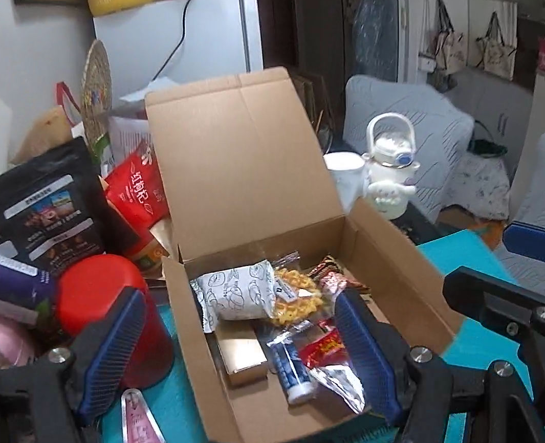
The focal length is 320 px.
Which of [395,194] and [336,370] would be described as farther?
[395,194]

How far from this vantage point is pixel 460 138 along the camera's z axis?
548 millimetres

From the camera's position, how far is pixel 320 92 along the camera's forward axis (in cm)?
123.8

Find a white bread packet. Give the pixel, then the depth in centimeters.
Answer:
(238, 296), 32.6 centimeters

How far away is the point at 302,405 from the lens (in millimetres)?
311

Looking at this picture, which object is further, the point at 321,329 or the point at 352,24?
the point at 352,24

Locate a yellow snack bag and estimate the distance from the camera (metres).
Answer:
(291, 296), 0.365 metres

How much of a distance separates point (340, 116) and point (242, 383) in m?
2.862

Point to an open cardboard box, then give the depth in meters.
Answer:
(397, 270), 0.360 meters

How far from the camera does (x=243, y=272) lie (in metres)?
0.354

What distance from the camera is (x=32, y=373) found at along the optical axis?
0.057 m

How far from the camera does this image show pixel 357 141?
0.876 metres

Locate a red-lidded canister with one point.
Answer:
(105,301)

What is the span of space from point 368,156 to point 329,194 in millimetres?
176

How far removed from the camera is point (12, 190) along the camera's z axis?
0.234 meters

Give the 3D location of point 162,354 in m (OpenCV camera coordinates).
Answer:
(-0.123, 0.157, 0.327)

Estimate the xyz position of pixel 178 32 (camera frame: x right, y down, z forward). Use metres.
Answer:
(-0.268, -0.563, 0.782)

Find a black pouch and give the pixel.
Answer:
[33,219]

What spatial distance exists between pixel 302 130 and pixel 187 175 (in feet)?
0.596

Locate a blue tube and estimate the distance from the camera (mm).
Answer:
(291,370), 319 mm

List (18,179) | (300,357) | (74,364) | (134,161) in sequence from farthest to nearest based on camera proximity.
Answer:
(134,161), (300,357), (18,179), (74,364)

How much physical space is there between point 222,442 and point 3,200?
0.301 metres

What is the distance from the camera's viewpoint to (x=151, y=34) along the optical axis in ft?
2.501
